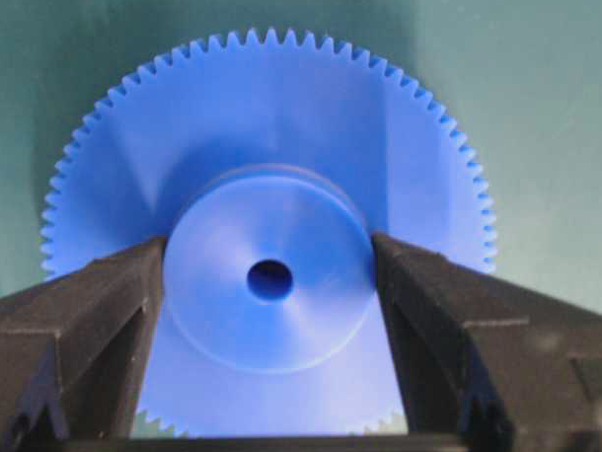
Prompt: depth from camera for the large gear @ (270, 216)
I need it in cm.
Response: Approximately 16.0 centimetres.

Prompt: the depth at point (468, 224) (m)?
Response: Approximately 0.172 metres.

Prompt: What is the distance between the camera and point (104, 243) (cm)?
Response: Approximately 16.9 centimetres.

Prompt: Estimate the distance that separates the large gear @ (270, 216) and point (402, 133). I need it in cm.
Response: Approximately 4.0 centimetres.

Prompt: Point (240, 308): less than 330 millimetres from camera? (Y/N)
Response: Y.

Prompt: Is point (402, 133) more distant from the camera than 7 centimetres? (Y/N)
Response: Y.

